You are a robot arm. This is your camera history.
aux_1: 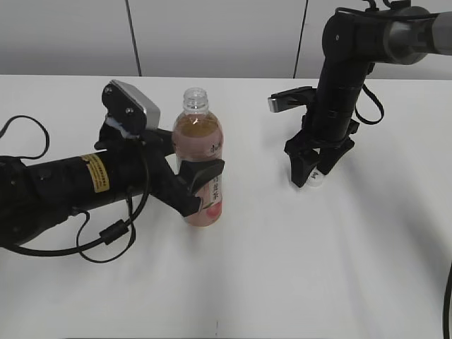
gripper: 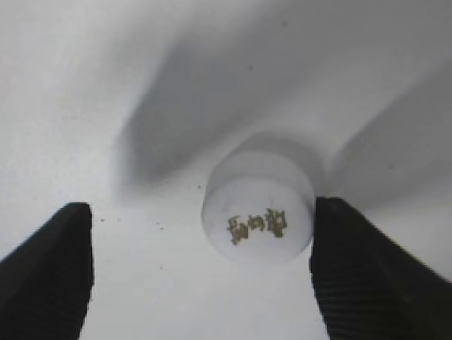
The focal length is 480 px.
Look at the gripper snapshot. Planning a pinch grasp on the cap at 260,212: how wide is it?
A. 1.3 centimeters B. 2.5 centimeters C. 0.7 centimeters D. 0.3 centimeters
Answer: B. 2.5 centimeters
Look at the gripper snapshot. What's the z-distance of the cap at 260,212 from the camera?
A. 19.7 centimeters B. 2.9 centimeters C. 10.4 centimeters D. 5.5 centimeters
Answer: C. 10.4 centimeters
